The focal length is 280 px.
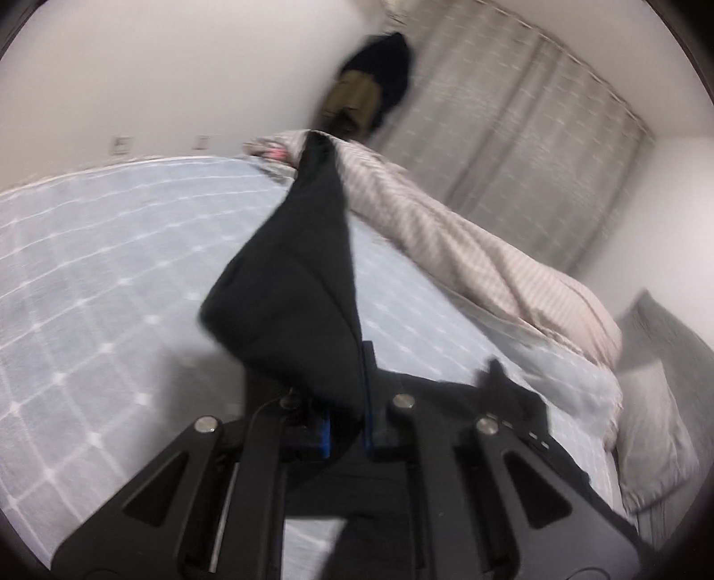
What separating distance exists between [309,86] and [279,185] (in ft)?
4.19

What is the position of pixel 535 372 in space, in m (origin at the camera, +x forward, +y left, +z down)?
(0.607, -0.525, 0.246)

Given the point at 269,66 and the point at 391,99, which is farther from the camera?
the point at 391,99

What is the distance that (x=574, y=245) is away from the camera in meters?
1.73

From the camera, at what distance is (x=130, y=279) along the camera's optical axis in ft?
0.91

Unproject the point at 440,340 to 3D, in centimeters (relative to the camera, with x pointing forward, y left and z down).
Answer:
(55.9, -20.0, 12.1)

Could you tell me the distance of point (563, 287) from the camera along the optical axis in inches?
27.41

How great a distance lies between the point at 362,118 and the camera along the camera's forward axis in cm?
173.4

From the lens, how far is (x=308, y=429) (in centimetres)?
6.7

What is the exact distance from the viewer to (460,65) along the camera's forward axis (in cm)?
151.7

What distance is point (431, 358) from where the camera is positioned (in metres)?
0.49

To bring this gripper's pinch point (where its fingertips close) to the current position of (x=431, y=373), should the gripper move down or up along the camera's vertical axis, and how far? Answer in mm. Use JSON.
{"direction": "down", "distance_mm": 122}

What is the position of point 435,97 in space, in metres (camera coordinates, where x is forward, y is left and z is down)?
(1.708, -0.685, -1.450)

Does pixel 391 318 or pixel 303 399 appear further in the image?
pixel 391 318

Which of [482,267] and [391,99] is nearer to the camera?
[482,267]

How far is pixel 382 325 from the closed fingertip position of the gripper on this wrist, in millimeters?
368

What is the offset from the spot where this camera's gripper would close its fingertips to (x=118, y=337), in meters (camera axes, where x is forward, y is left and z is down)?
(0.084, 0.245, 0.023)

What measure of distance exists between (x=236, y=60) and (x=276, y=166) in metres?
0.82

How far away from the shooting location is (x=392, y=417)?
0.234 feet

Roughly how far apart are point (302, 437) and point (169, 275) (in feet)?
1.15

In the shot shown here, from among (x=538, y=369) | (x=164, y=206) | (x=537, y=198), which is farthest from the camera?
(x=537, y=198)

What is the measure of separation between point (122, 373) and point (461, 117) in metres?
2.32

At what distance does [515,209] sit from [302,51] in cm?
191.1

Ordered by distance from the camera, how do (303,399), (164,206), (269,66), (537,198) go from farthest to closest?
1. (537,198)
2. (269,66)
3. (164,206)
4. (303,399)

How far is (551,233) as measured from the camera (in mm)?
1770

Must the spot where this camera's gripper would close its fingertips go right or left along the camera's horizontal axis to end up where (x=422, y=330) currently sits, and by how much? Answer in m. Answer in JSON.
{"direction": "right", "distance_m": 0.156}

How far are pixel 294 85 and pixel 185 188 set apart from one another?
1.39m
